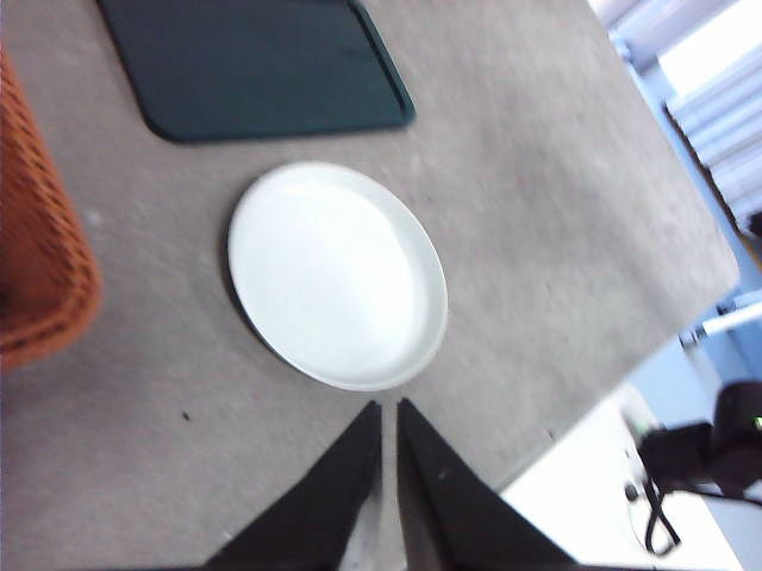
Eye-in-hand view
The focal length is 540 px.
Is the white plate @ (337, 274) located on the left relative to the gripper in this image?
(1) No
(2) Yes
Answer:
(2)
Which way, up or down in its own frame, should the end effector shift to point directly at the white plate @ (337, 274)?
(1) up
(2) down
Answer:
(2)
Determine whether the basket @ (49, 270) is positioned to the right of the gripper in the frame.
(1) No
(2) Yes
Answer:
(1)
